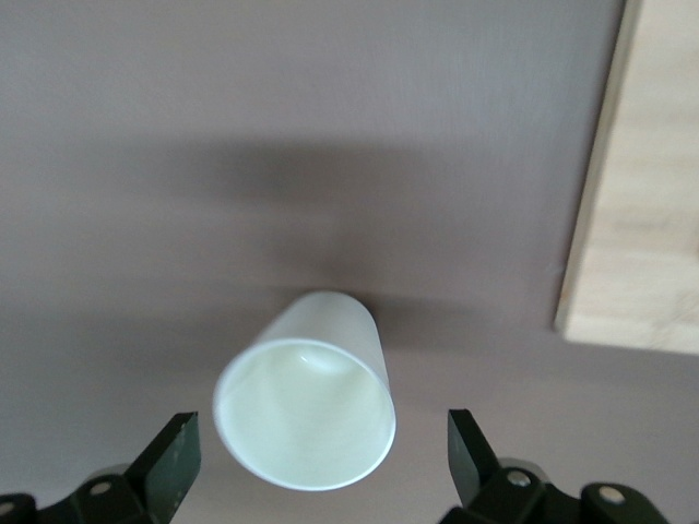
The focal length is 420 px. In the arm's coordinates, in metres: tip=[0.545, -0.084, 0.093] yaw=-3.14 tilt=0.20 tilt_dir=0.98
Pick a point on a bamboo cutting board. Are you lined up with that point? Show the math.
Bamboo cutting board: at (629, 294)
Spot straight below the gripper: (348, 323)
Gap right in the image ≈ 0.147 m
Gap up in the image ≈ 0.027 m
Image right, in the arm's axes = (cos(yaw), sin(yaw)) = (cos(-3.14), sin(-3.14)) = (-1.000, -0.002)
Image up, in the arm's axes = (-sin(yaw), cos(yaw)) = (0.002, -1.000)
Move = gap right × image right + gap up × image up = 0.147 × (-1.000, -0.002) + 0.027 × (0.002, -1.000) = (-0.147, -0.027) m
Target = tip + move = (0.545, -0.084) + (-0.147, -0.027) = (0.398, -0.111) m
Distance to move = √((-0.147)² + (-0.027)²) = 0.149 m
Lined up (within 0.02 m)? 0.149 ≥ 0.02, so no
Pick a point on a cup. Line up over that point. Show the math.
Cup: at (304, 414)
Spot straight below the gripper: (348, 323)
Gap right in the image ≈ -0.019 m
Gap up in the image ≈ -0.034 m
Image right, in the arm's axes = (cos(yaw), sin(yaw)) = (cos(-3.14), sin(-3.14)) = (-1.000, -0.002)
Image up, in the arm's axes = (-sin(yaw), cos(yaw)) = (0.002, -1.000)
Move = gap right × image right + gap up × image up = -0.019 × (-1.000, -0.002) + (-0.034) × (0.002, -1.000) = (0.019, 0.034) m
Target = tip + move = (0.545, -0.084) + (0.019, 0.034) = (0.564, -0.050) m
Distance to move = √(0.019² + 0.034²) = 0.039 m
Already lined up (within 0.02 m)? 0.039 ≥ 0.02, so no
